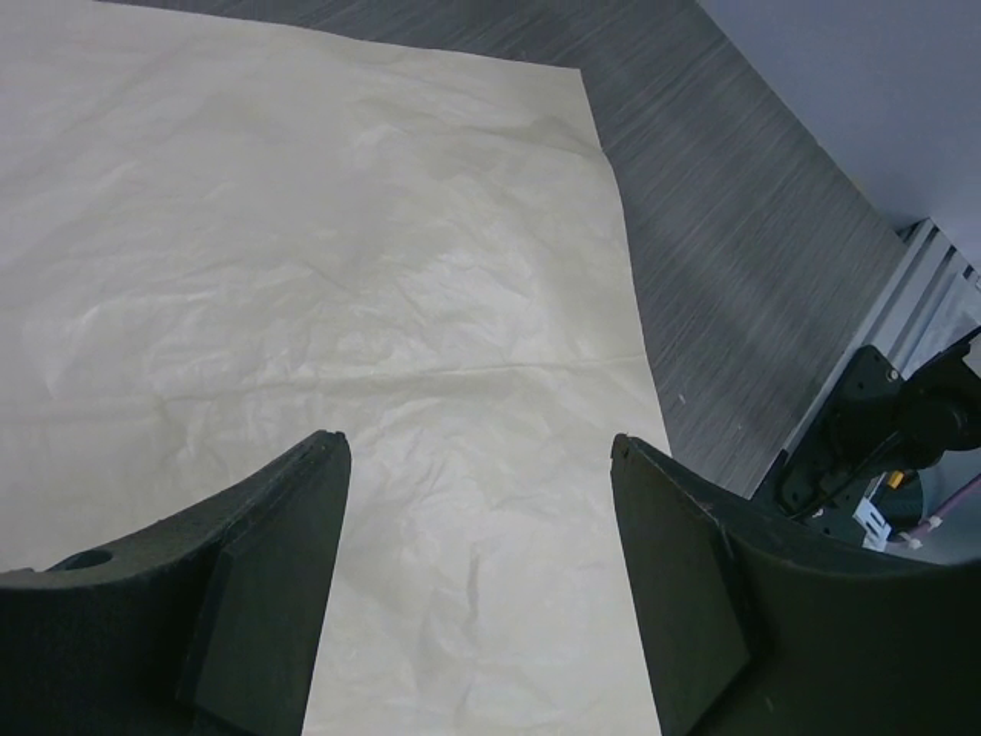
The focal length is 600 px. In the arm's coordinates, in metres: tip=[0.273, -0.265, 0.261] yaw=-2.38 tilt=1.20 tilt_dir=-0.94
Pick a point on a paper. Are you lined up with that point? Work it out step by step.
Paper: pixel (281, 233)
Spot straight below the gripper: (351, 514)
Error right in the image: about -0.058 m
Error up in the image: about 0.180 m
Image right, in the arm's axes = (cos(yaw), sin(yaw)) = (cos(-2.38), sin(-2.38)) = (-0.724, -0.690)
Image up, in the arm's axes = (-sin(yaw), cos(yaw)) = (0.690, -0.724)
Move = error right * image right + error up * image up = -0.058 * (-0.724, -0.690) + 0.180 * (0.690, -0.724) = (0.166, -0.090) m
Goal = tip + move = (0.273, -0.265) + (0.166, -0.090) = (0.439, -0.355) m
Length of the move = sqrt(0.166^2 + (-0.090)^2) = 0.189 m
Lined up (within 0.02 m)? 0.189 >= 0.02, so no
